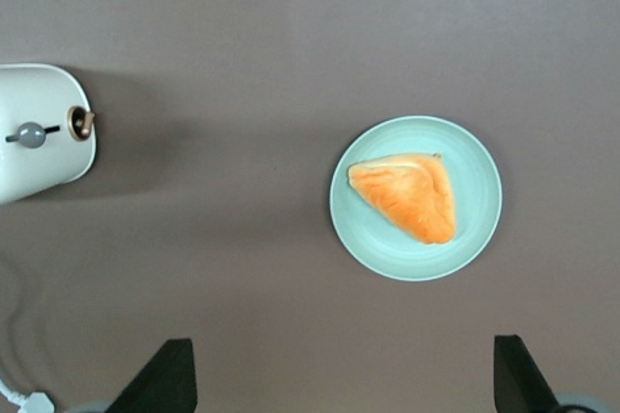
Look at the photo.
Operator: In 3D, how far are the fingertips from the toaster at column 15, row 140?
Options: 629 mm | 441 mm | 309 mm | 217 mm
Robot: 441 mm
